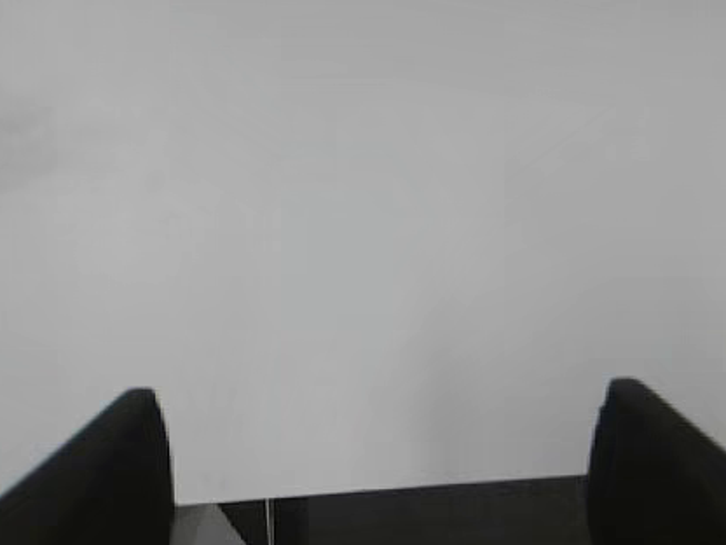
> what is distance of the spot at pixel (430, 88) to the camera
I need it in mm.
318
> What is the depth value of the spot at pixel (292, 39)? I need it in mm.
315
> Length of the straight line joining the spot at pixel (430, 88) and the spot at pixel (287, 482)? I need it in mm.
156
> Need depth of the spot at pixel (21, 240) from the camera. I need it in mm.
313
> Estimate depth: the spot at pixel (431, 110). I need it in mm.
318
